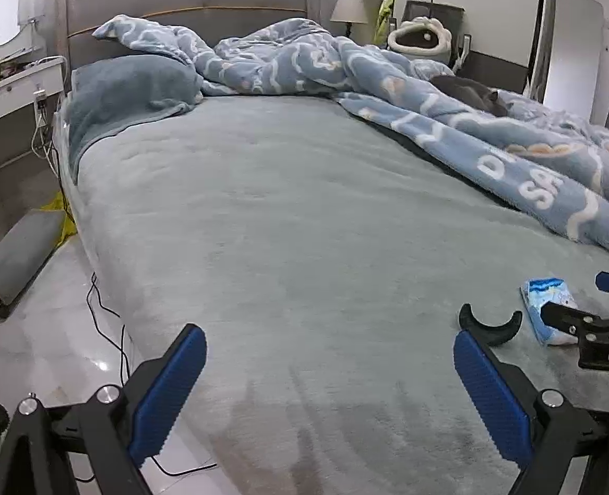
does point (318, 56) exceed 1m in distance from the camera no
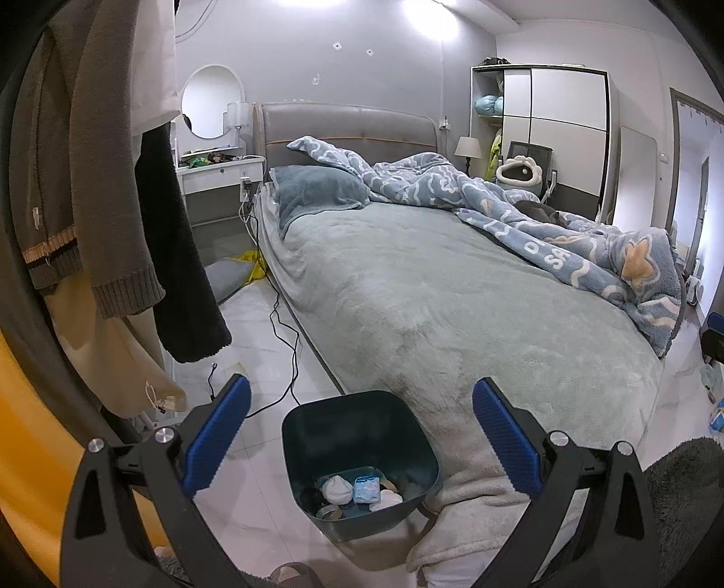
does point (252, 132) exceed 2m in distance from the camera no
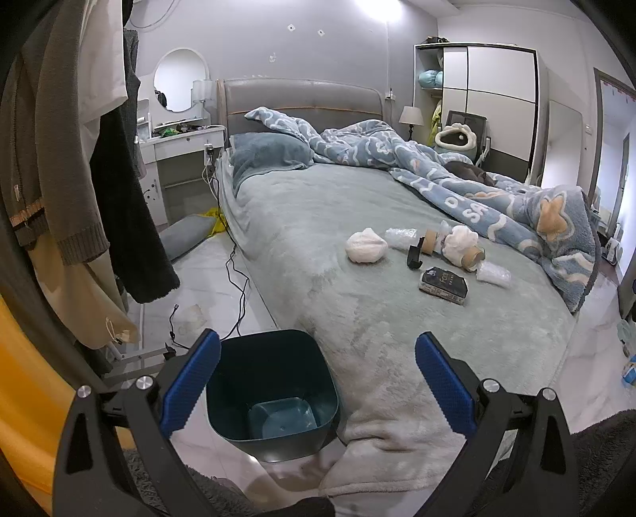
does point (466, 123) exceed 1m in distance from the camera yes
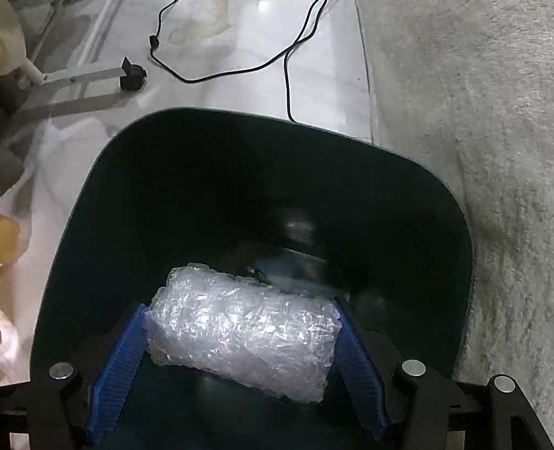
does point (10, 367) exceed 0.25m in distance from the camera yes
